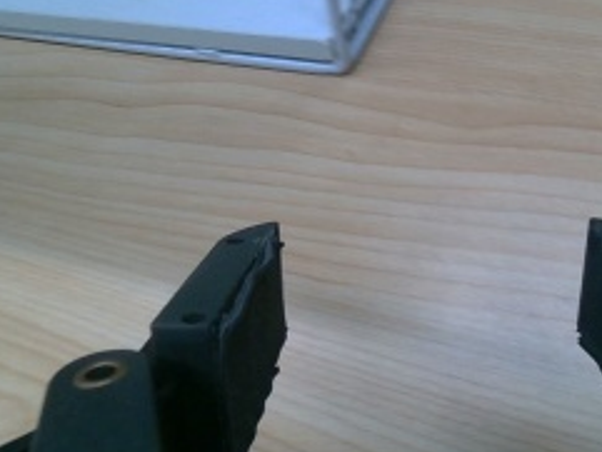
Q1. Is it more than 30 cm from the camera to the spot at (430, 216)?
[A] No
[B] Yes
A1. A

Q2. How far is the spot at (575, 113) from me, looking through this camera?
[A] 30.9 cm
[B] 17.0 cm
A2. B

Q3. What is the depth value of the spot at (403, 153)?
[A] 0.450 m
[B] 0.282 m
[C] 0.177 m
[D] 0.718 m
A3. C

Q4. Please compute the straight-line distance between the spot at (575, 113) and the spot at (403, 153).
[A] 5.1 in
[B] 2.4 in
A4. B

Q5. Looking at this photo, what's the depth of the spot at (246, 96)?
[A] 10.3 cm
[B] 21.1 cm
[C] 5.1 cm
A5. B

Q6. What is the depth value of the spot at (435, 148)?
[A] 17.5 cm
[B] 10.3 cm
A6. A

